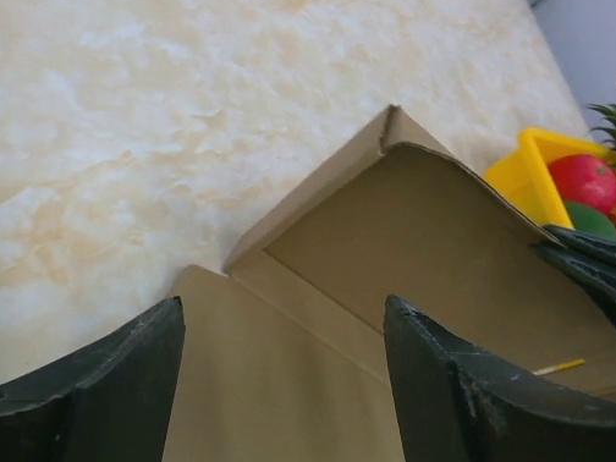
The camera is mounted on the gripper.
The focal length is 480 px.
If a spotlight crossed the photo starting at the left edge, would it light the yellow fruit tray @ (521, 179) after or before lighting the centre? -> after
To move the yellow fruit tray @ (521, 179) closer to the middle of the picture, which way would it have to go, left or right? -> left
